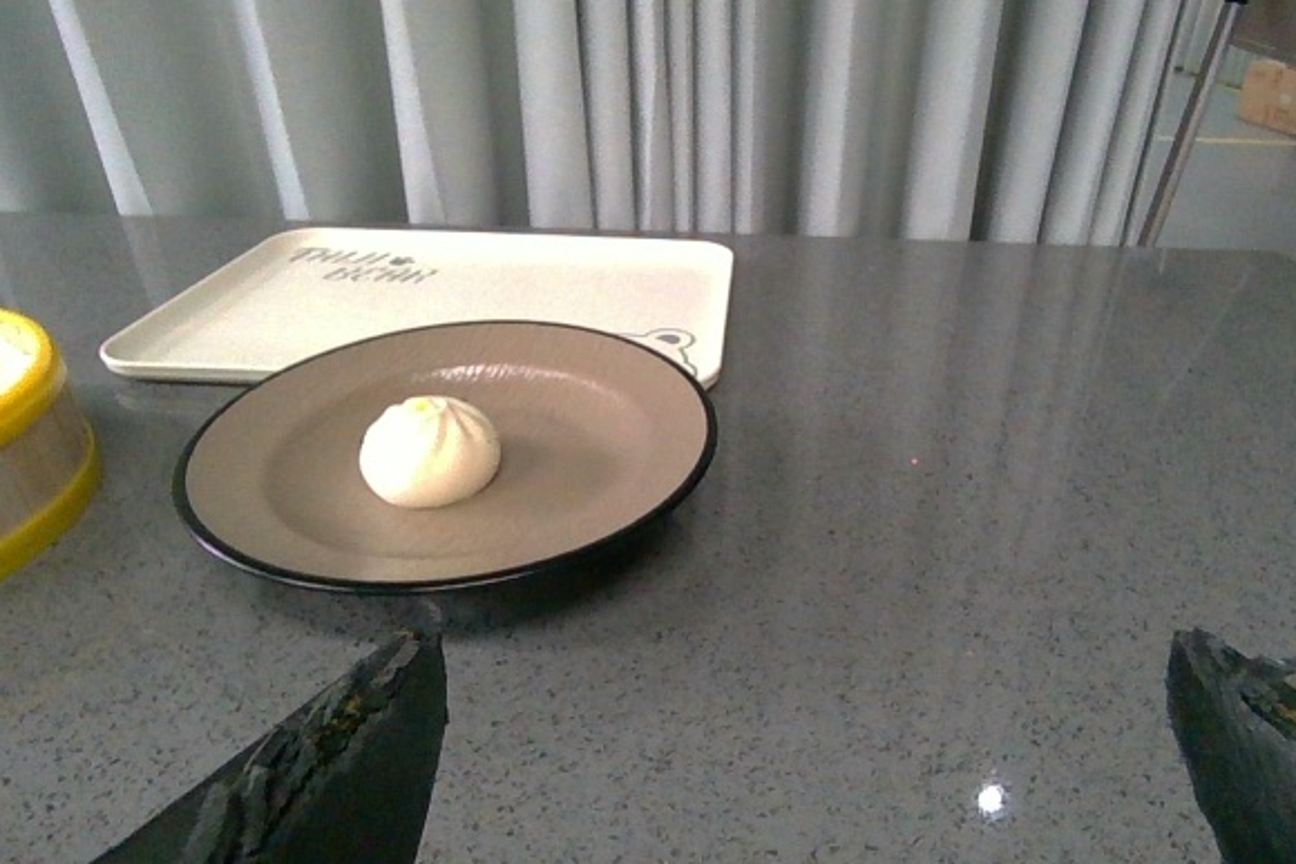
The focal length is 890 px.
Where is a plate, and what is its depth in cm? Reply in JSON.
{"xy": [604, 423], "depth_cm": 43.4}
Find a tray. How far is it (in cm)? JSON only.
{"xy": [309, 293], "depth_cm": 65.8}
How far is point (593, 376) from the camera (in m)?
0.457
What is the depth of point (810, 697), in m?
0.320
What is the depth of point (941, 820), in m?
0.276
